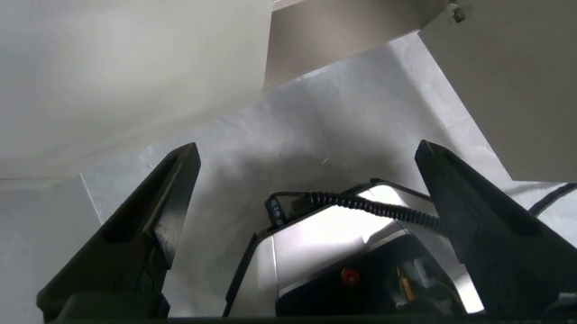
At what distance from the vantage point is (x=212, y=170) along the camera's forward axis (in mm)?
673

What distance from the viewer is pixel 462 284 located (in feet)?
1.62

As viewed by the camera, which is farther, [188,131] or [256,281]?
[188,131]

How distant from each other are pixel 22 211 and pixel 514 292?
0.61 meters

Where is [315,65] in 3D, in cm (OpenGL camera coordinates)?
(5.5, 19.9, -58.6)

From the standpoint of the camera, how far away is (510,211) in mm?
86

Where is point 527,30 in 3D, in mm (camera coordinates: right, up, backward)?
(359, 201, -432)

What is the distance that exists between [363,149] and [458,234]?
63.8 cm

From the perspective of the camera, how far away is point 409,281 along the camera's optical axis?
0.48 m

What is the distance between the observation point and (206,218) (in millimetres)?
683

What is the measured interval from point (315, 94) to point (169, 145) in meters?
0.36

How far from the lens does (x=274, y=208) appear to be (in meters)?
0.48

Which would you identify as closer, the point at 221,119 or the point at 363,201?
the point at 363,201

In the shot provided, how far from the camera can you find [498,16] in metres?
0.46

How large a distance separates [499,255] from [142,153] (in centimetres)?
67.9

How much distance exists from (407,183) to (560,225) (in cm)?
41.2

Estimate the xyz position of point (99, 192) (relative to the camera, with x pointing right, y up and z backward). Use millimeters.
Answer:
(-406, -60, -629)

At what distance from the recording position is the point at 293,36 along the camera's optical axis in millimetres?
572

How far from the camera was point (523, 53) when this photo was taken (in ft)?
1.50

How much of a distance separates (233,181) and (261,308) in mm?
304
